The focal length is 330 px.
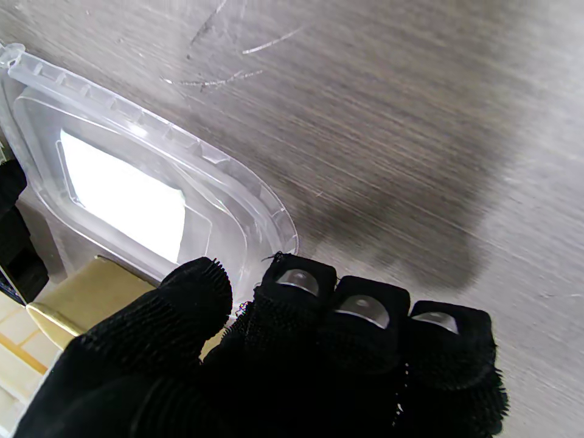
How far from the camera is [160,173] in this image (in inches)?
6.36

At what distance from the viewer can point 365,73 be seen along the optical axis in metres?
0.089

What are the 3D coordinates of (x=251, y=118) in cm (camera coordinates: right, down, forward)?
(-1.4, -3.3, 11.1)

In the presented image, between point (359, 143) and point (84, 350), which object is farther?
point (359, 143)

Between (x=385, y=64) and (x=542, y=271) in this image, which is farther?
(x=542, y=271)

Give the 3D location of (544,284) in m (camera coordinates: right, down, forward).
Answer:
(0.076, 0.020, 0.111)

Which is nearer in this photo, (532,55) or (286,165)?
(532,55)

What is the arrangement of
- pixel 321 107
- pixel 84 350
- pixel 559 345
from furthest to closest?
pixel 559 345 > pixel 321 107 > pixel 84 350

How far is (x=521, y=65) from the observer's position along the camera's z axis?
78 millimetres

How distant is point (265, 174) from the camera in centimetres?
12.5

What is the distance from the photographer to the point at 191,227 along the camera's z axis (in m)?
0.179

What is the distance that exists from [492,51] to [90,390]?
4.41 inches

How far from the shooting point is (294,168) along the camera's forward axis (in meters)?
0.118

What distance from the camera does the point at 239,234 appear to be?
0.169 meters

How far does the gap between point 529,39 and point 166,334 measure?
10.4 centimetres

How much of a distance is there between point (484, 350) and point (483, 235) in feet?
0.113

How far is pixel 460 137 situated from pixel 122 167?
0.154 m

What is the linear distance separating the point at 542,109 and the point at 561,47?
13 millimetres

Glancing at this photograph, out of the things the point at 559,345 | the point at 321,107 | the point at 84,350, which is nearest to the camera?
the point at 84,350

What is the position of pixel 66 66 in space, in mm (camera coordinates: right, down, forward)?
(-92, -62, 126)

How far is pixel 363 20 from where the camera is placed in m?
0.082

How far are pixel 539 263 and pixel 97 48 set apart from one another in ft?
0.532

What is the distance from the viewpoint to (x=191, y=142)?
0.129 meters
